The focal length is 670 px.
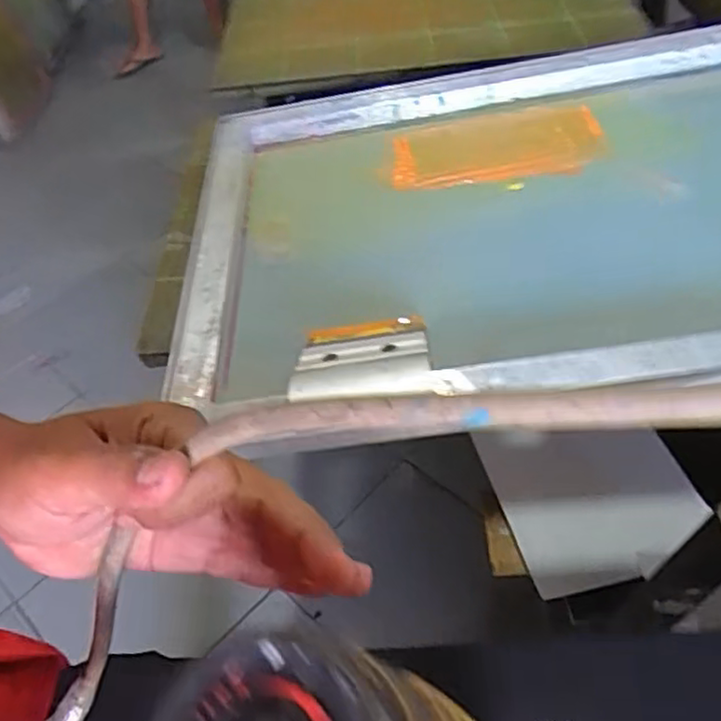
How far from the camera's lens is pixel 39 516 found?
0.23 m

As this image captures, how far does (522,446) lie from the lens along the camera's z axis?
1171 mm

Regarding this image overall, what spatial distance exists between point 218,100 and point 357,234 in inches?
14.81

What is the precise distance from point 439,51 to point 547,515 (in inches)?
29.40

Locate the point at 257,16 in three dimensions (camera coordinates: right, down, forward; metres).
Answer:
(-0.153, -0.513, 0.998)

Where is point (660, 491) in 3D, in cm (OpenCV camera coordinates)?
(49.7, 21.7, 110.9)

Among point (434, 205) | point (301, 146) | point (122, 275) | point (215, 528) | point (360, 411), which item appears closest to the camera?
point (360, 411)

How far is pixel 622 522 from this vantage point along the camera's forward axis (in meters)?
1.09

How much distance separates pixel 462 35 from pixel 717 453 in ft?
2.36

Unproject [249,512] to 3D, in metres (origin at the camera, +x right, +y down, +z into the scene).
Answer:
(-0.040, 0.055, 0.240)

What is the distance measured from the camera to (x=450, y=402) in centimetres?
16.3

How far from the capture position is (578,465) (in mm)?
1151

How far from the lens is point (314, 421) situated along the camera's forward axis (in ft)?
0.60

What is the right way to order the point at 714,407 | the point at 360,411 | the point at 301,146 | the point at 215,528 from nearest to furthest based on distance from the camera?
the point at 714,407 → the point at 360,411 → the point at 215,528 → the point at 301,146

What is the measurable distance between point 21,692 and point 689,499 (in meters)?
0.98

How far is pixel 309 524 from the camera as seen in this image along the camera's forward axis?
227 mm

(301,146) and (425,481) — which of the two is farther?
(425,481)

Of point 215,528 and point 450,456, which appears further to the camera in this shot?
point 450,456

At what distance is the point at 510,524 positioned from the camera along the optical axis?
3.689 ft

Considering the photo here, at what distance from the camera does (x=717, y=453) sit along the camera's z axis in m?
1.01

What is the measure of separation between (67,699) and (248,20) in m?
0.94

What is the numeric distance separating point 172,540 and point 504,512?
3.089 ft

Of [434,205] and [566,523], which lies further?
[566,523]
